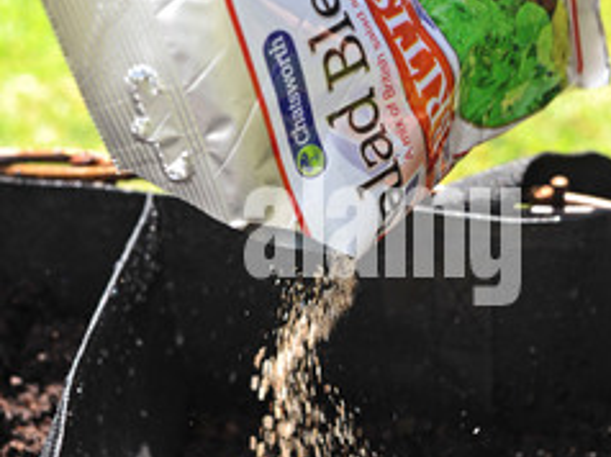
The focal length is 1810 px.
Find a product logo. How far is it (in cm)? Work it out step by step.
Pixel: (293, 103)
Opposite edges: (275, 32), (314, 175)
Span in the image = sqrt((314 - 275)^2 + (175 - 32)^2) = 148 px
True span: about 4.2 cm
Distance from the camera = focal length * true span / span in the image = 1810 * 4.2 / 148 = 51.4 cm
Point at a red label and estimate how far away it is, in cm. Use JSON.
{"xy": [401, 26], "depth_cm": 53.3}
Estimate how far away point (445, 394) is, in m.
0.670
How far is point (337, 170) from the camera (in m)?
0.521
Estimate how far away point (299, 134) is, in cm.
51.3
